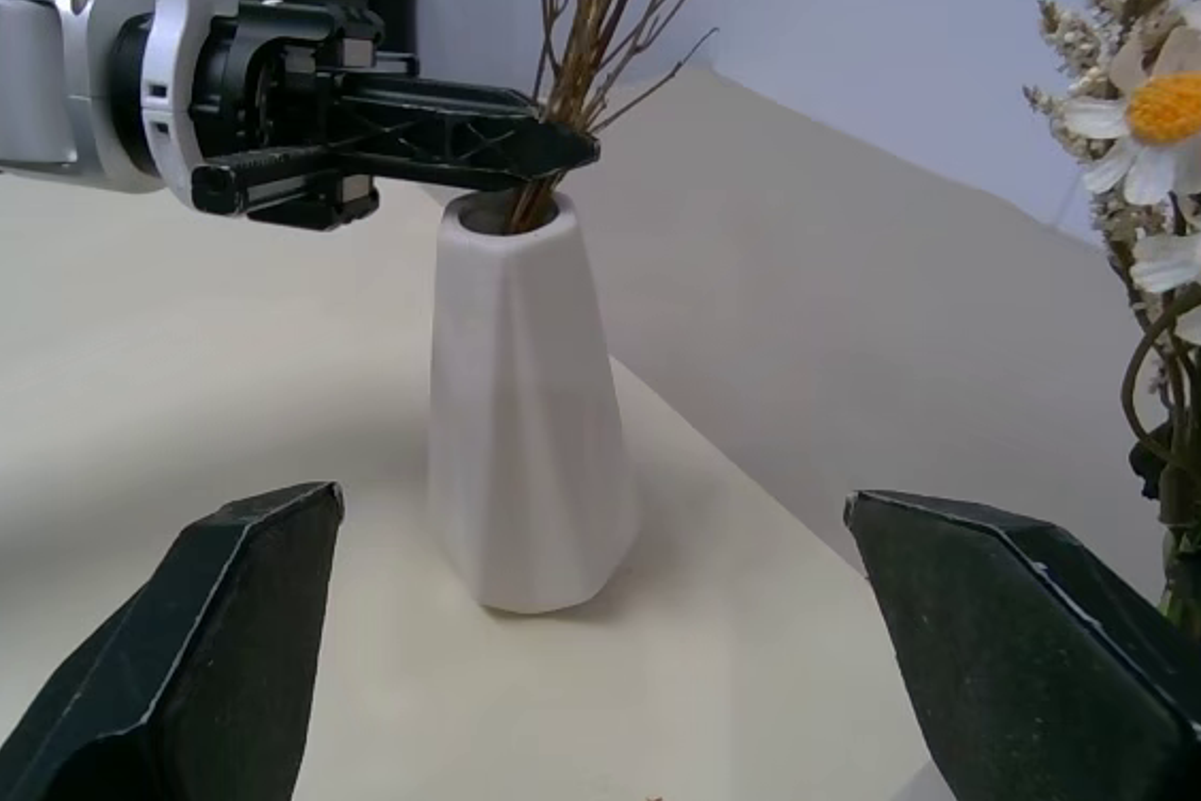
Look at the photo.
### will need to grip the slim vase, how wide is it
It's about 6.4 cm across.

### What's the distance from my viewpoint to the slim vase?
Roughly 26.5 cm from the viewpoint.

